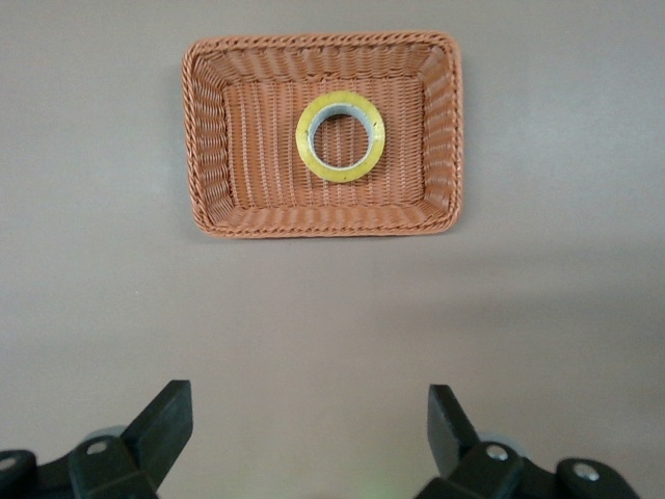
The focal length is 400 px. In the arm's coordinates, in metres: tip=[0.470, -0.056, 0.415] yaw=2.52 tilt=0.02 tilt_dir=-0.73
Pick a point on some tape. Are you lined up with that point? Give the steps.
Tape: pixel (338, 103)
Where the gripper would land: (333, 271)
Error right in the image ≈ 0.010 m
Error up in the image ≈ 0.219 m
Image right, in the arm's axes = (cos(yaw), sin(yaw)) = (cos(2.52), sin(2.52)) = (-0.813, 0.582)
Image up, in the arm's axes = (-sin(yaw), cos(yaw)) = (-0.582, -0.813)
Move = error right × image right + error up × image up = 0.010 × (-0.813, 0.582) + 0.219 × (-0.582, -0.813) = (-0.136, -0.172) m
Target = tip + move = (0.470, -0.056) + (-0.136, -0.172) = (0.334, -0.228) m
Distance to move = √((-0.136)² + (-0.172)²) = 0.219 m
Lined up (within 0.02 m)? 0.219 ≥ 0.02, so no
